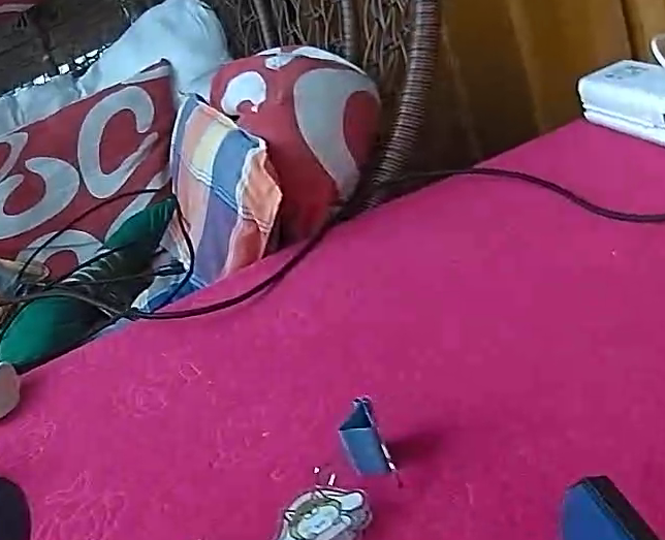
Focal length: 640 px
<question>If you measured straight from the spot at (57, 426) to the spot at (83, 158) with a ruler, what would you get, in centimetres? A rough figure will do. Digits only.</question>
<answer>51</answer>
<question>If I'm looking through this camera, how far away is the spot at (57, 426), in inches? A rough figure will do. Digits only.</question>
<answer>14</answer>
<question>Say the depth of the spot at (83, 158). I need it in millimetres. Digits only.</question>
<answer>781</answer>
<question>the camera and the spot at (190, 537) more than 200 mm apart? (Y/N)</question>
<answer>Y</answer>
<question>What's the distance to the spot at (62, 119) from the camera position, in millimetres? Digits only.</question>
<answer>793</answer>
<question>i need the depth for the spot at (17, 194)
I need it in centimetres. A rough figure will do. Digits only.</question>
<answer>76</answer>
